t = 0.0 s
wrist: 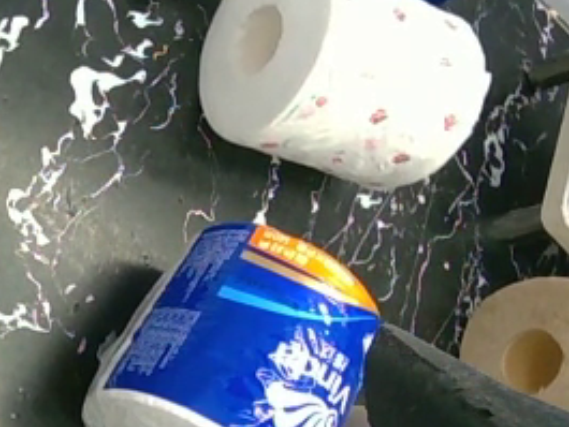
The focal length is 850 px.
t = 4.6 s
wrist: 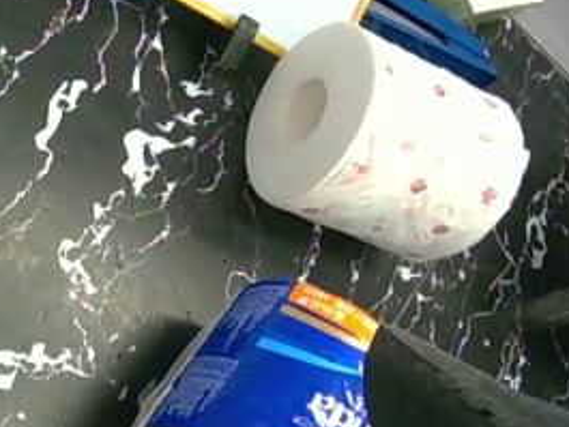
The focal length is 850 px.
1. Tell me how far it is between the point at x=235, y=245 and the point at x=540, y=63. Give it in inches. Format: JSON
{"result_in": 15.3}
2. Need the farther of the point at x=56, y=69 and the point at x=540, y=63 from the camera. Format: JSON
{"result": "point at x=540, y=63"}
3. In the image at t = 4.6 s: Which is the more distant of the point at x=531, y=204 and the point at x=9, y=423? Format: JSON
{"result": "point at x=531, y=204"}
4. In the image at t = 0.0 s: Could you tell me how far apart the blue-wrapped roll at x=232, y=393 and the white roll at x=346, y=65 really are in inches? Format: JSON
{"result_in": 6.9}
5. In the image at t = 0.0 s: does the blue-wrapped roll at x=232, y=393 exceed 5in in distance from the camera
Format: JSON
{"result": true}
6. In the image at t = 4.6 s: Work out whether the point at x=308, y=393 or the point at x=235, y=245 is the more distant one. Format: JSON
{"result": "point at x=235, y=245"}
